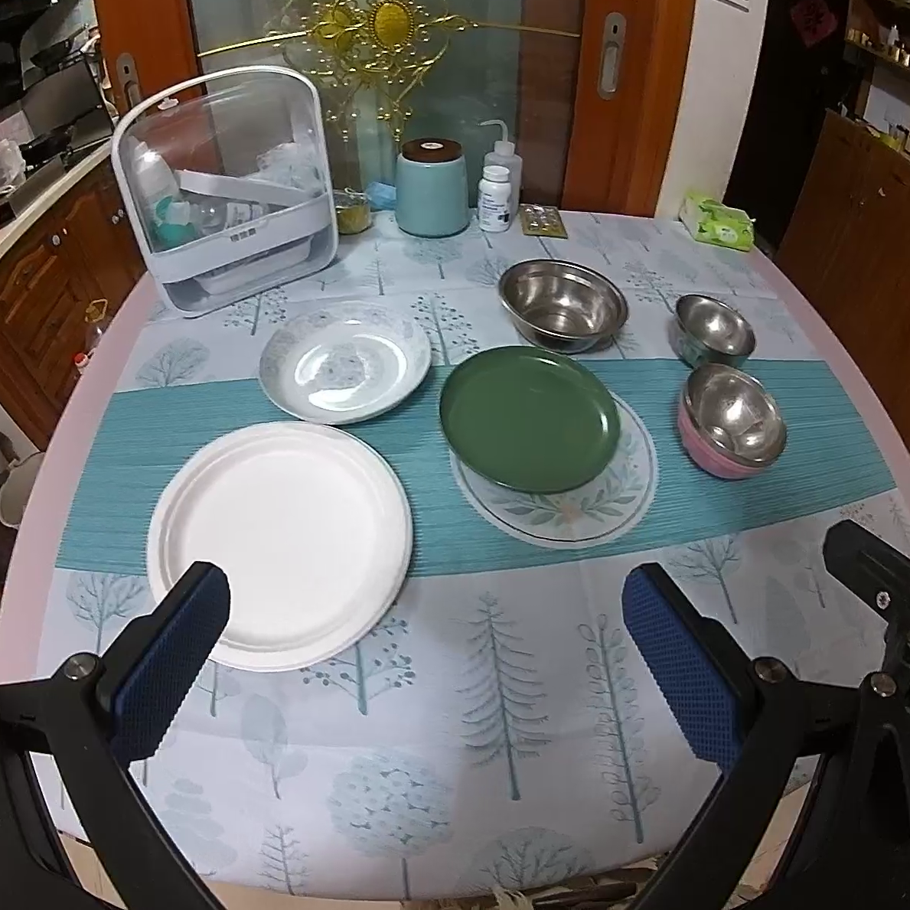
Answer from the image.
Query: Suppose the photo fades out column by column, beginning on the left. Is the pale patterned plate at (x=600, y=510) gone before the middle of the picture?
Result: no
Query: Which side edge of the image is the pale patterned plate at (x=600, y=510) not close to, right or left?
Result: left
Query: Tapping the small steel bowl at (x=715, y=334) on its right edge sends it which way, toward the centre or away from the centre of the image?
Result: toward the centre
